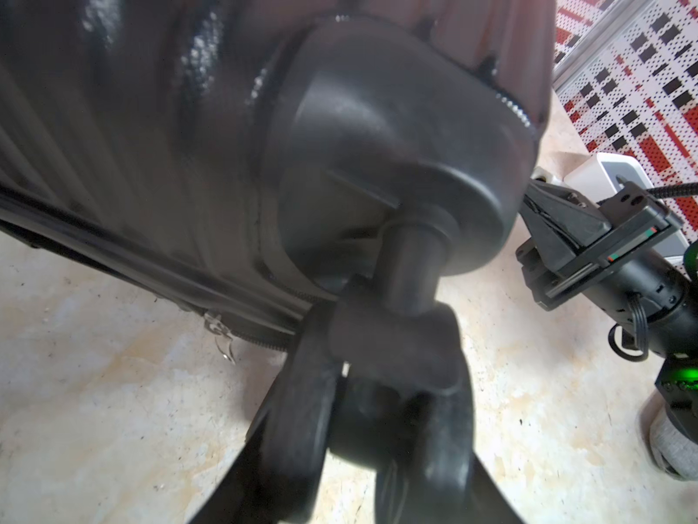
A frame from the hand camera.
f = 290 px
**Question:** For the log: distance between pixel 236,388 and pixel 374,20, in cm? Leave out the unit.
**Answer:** 24.4

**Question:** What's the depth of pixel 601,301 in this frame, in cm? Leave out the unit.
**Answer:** 22.5

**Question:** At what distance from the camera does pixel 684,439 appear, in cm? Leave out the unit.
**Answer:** 32.5

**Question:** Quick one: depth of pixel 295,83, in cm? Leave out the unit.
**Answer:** 5.2

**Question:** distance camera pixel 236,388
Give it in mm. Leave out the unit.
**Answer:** 233

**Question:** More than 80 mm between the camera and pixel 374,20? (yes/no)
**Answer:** No.

